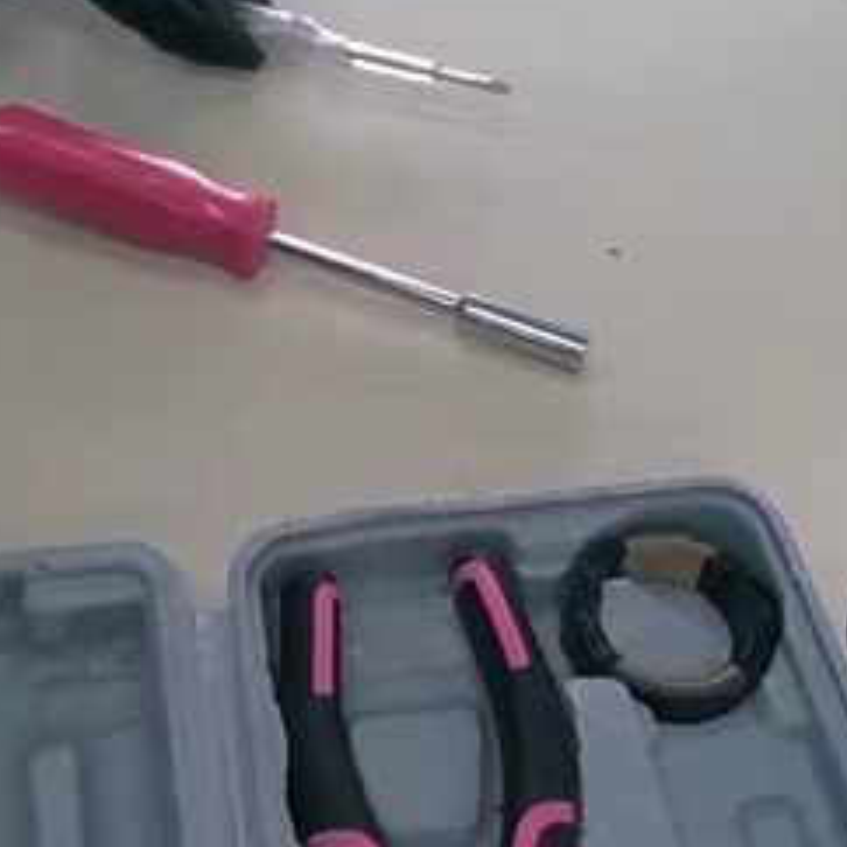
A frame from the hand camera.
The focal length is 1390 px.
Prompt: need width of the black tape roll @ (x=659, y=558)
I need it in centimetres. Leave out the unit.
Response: 4.4

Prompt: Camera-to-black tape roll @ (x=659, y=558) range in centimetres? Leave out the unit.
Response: 30.0

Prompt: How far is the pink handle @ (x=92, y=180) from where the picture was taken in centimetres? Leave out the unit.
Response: 36.6

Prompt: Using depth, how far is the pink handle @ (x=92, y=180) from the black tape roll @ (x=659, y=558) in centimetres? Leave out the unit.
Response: 17.6

